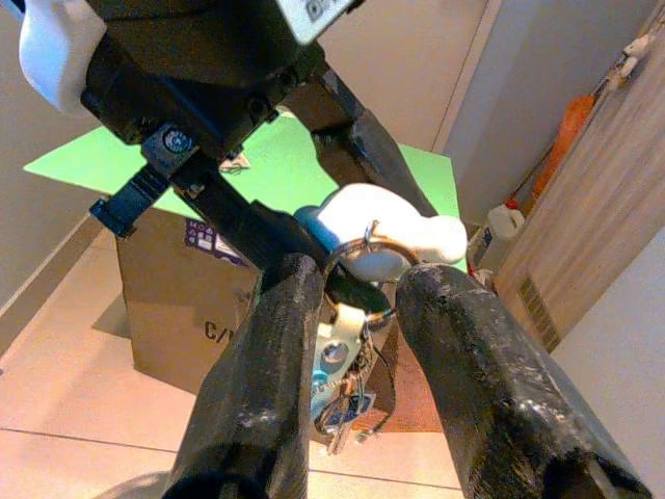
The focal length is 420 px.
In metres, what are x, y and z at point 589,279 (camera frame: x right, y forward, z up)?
(0.562, 0.900, -0.072)

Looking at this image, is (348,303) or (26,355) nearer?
(348,303)

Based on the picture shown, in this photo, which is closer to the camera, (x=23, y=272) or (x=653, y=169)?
(x=653, y=169)

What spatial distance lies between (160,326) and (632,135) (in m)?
1.060

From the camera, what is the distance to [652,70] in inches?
33.23

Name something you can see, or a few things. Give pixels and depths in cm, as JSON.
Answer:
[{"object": "keys", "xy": [344, 390], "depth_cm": 12.7}]

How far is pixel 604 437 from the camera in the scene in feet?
0.182

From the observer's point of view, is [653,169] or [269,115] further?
[653,169]

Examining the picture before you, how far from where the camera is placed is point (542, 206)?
3.657 ft

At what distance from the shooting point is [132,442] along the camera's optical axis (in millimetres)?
884

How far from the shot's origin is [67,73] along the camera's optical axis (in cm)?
10.3

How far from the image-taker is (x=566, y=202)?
1019mm

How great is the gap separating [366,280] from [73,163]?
67.2 centimetres

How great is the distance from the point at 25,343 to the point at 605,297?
1255mm

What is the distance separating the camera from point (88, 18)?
0.300 ft

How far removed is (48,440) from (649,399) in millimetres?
1078

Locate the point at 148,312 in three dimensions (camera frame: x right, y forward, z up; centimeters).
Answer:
(-37.8, 86.8, -13.8)

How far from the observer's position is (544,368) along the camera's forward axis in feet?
0.204
